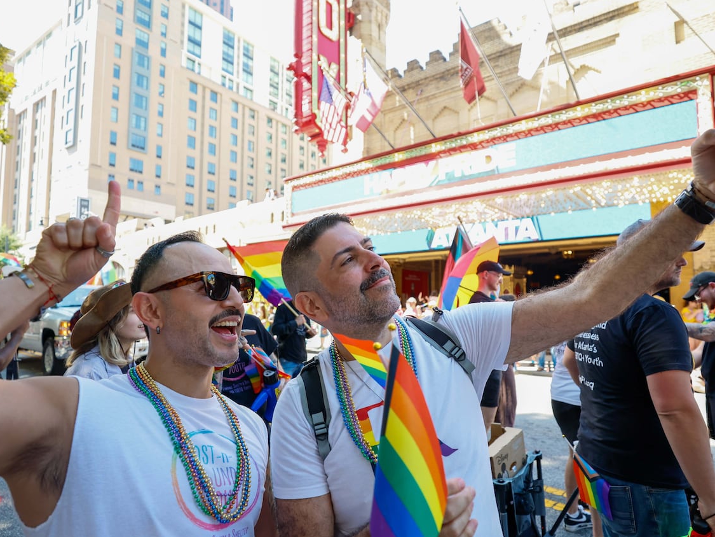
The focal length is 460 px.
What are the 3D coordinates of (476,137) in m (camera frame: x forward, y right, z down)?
(12.97, 3.37, -3.71)

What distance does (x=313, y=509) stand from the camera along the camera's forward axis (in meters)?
1.40

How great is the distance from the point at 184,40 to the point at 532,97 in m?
71.1

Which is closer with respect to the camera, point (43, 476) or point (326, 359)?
point (43, 476)

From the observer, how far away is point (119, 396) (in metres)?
1.48

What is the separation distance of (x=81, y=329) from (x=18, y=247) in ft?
191

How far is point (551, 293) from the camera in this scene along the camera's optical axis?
1.73 metres

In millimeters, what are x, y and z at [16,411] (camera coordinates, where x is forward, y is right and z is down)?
(1155, -845, 354)

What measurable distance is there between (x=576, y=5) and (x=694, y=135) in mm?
9982

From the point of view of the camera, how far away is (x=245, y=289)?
2.20 m

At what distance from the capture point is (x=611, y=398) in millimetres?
2531

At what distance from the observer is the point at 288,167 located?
78.3 metres

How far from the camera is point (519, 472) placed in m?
2.80

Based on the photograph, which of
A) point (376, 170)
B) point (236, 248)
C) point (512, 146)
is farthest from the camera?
point (376, 170)

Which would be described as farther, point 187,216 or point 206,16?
point 206,16

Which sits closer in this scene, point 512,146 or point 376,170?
point 512,146

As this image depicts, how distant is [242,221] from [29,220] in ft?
203

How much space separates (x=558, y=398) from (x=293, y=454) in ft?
12.0

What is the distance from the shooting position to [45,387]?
1.30 metres

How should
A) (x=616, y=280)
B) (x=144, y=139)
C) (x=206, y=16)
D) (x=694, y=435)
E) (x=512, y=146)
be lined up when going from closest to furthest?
(x=616, y=280) < (x=694, y=435) < (x=512, y=146) < (x=144, y=139) < (x=206, y=16)

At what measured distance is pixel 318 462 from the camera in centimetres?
146

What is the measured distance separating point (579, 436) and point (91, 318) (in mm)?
3289

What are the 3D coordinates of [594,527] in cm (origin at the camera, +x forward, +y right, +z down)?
(346, 181, 198)
